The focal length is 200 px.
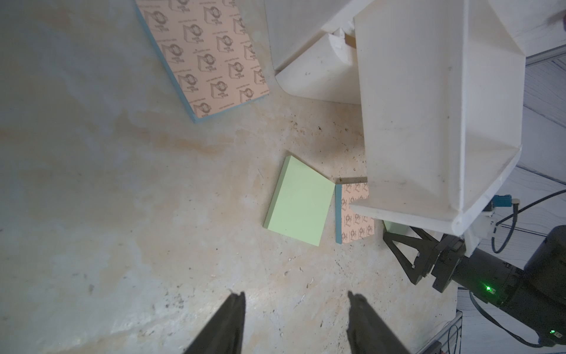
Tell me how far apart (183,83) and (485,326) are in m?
0.948

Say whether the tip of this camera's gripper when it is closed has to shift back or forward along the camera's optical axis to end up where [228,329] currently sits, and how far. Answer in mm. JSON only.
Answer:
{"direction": "back", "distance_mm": 23}

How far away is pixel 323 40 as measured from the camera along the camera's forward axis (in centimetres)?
15.7

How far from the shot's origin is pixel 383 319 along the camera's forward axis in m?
0.359

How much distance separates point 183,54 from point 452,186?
20.7 cm

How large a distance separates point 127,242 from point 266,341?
6.55 inches

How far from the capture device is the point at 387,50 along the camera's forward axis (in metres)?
0.136

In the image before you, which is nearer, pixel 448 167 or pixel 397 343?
pixel 397 343

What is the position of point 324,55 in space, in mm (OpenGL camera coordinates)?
(30, 100, -164)

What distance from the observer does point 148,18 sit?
0.454ft

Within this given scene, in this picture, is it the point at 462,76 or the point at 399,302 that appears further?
the point at 399,302

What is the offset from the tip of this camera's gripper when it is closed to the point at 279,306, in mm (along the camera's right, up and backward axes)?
(-10, -76, -125)

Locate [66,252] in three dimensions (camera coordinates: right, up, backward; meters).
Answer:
(-0.139, -0.039, -0.124)

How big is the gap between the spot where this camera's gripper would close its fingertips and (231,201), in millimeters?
111

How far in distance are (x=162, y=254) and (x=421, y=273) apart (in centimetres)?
31.5

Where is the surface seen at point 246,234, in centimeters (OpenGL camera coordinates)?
(-4.1, -4.6, -19.6)

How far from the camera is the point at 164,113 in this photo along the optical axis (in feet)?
0.500

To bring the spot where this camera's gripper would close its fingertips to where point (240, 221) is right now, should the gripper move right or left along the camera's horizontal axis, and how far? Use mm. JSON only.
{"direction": "left", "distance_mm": 45}

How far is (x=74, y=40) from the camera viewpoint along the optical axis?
123 millimetres

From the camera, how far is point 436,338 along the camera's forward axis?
0.517 meters

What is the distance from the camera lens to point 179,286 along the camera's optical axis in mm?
162

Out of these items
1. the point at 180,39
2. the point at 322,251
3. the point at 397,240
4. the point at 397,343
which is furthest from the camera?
the point at 397,240

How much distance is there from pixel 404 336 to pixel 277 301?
14.37 inches

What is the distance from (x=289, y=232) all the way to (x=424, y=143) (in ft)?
0.466

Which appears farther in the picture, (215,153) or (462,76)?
(215,153)

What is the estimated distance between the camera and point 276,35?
19.7 cm

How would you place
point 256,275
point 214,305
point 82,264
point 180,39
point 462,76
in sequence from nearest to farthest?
point 462,76 → point 82,264 → point 180,39 → point 214,305 → point 256,275
